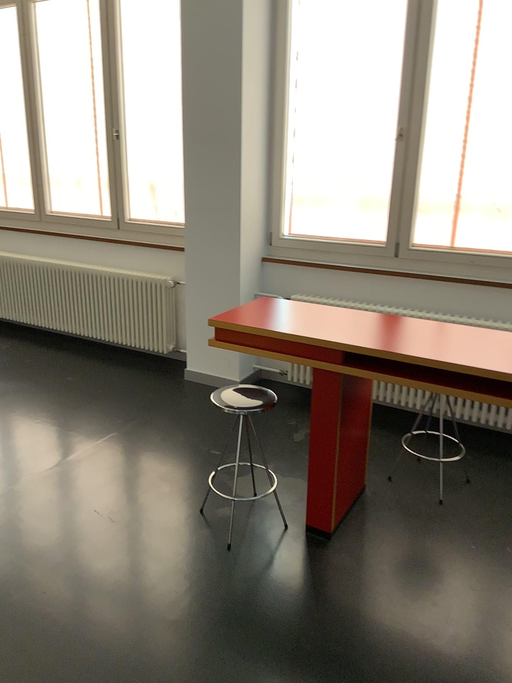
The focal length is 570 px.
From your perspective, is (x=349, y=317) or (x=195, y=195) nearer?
(x=349, y=317)

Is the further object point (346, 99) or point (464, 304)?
point (346, 99)

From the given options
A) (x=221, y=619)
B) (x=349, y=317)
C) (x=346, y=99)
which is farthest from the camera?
(x=346, y=99)

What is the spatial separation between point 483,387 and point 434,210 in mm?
1785

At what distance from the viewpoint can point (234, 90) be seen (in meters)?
3.37

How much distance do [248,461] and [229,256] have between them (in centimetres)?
135

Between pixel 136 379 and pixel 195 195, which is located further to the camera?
pixel 136 379

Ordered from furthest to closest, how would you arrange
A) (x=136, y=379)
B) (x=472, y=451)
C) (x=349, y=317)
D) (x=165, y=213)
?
(x=165, y=213) → (x=136, y=379) → (x=472, y=451) → (x=349, y=317)

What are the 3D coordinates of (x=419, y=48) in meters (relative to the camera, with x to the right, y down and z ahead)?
(0.91, -1.59, 3.17)

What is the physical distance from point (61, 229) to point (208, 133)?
6.25 ft

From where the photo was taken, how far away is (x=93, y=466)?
2.95m

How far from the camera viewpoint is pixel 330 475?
7.97 ft

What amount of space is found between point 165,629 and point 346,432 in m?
1.04

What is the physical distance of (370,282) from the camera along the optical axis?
362cm

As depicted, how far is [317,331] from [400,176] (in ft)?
4.96

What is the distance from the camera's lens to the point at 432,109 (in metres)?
3.31

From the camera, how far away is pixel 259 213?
12.6 ft

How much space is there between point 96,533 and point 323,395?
1139 millimetres

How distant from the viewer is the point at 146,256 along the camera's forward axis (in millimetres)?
4477

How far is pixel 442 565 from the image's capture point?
2.30m

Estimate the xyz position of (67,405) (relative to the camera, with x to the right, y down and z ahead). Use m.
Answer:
(-1.21, 0.46, 3.66)

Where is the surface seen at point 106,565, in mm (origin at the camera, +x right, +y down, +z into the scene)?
(-586, 914, 2248)

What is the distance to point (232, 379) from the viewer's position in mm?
3953
